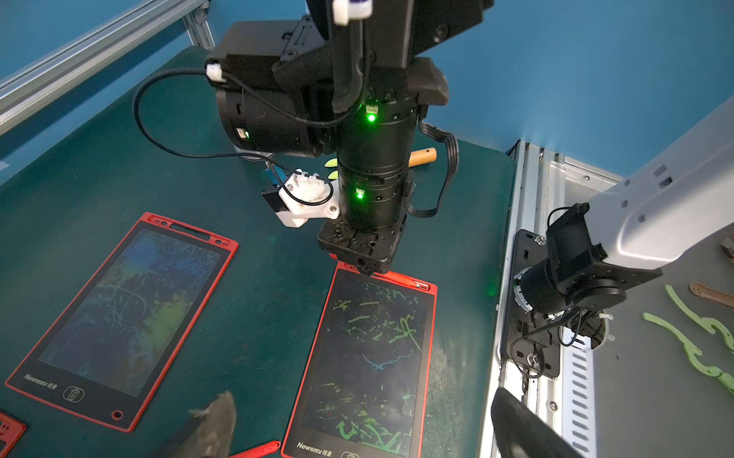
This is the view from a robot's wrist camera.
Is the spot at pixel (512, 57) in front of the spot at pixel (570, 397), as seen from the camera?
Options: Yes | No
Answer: No
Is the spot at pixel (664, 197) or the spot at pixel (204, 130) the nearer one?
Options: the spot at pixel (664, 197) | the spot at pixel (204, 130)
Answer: the spot at pixel (664, 197)
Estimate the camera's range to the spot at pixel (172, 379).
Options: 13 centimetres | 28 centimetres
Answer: 28 centimetres
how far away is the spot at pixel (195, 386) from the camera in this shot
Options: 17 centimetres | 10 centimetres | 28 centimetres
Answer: 28 centimetres
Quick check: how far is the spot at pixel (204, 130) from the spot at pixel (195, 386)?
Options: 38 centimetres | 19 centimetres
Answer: 38 centimetres
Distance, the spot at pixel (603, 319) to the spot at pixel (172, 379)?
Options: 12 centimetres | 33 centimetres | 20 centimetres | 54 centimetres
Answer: 54 centimetres
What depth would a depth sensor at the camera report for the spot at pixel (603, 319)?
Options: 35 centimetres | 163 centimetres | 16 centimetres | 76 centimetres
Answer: 35 centimetres
